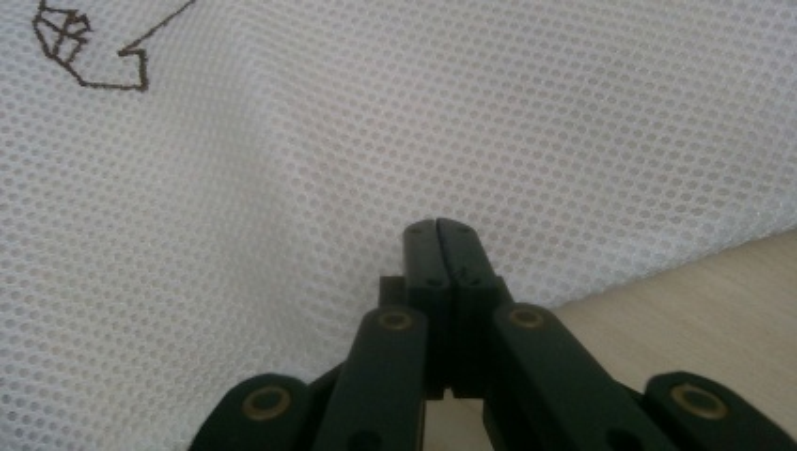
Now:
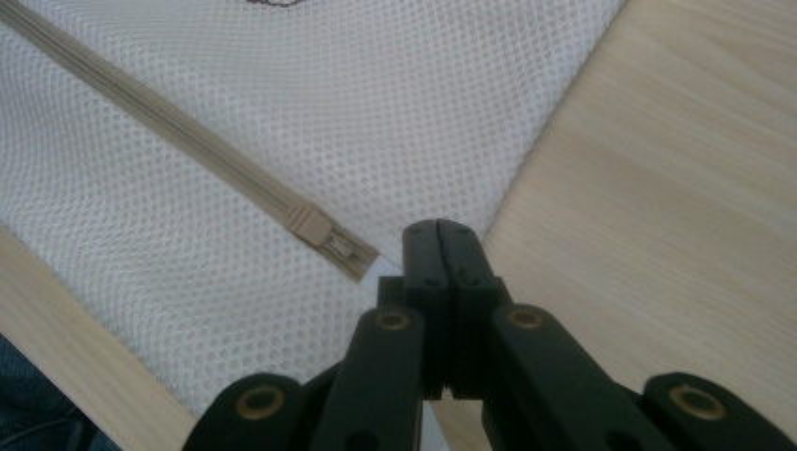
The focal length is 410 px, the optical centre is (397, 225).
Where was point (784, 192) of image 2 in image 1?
out of view
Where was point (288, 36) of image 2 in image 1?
out of view
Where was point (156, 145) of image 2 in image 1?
moved
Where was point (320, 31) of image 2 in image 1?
out of view
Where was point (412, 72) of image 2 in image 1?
out of view
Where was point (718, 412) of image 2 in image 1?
on the gripper
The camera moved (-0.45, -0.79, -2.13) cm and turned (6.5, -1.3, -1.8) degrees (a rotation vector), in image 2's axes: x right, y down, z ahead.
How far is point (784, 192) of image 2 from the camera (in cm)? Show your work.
In image 1: out of view, so can't triangulate
Depth ≈ 14.4 cm
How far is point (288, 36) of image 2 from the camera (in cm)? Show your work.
In image 1: out of view, so can't triangulate
Depth ≈ 18.5 cm
